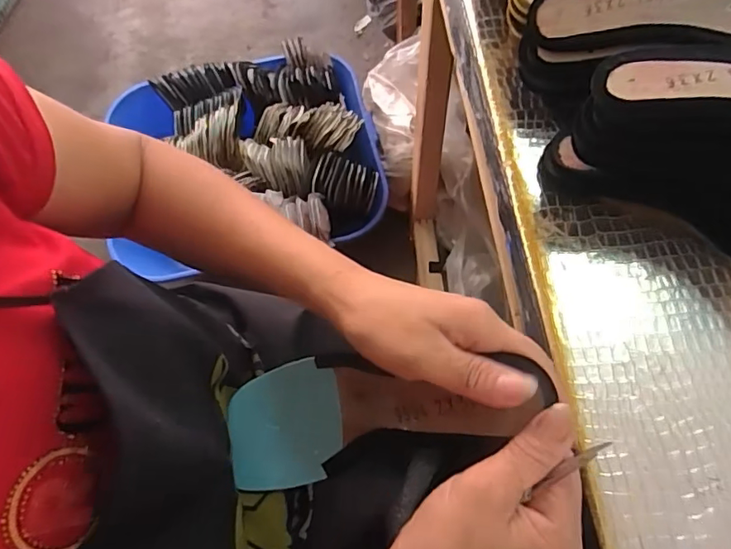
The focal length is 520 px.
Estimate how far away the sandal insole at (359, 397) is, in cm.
32.9
